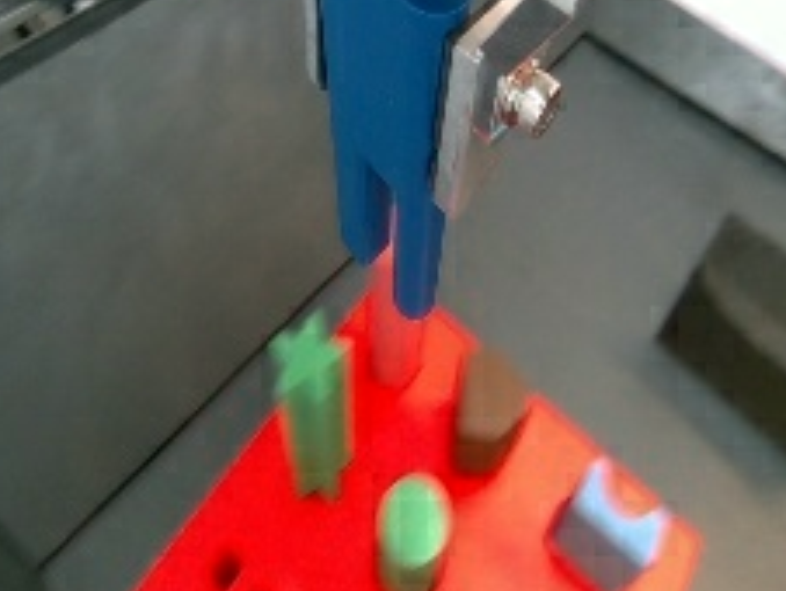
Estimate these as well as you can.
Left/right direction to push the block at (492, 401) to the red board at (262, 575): left.
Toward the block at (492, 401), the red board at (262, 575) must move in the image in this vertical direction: up.
